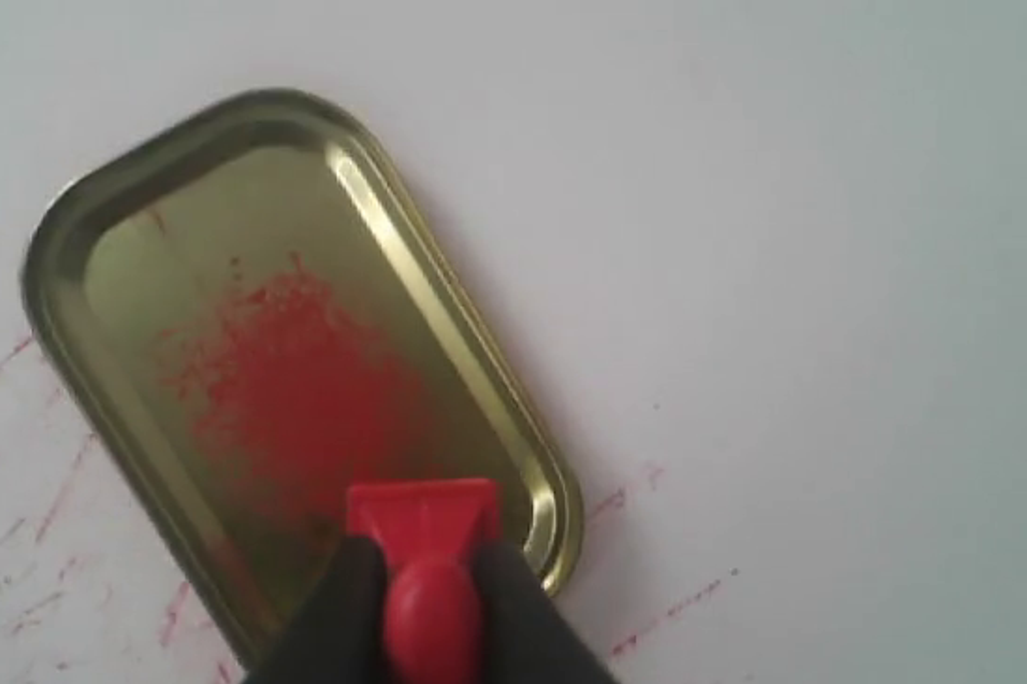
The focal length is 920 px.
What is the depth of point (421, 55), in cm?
22.0
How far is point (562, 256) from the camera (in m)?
0.221
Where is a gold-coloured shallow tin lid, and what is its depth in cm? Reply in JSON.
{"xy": [247, 307], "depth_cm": 21.2}
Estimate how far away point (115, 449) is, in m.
0.205
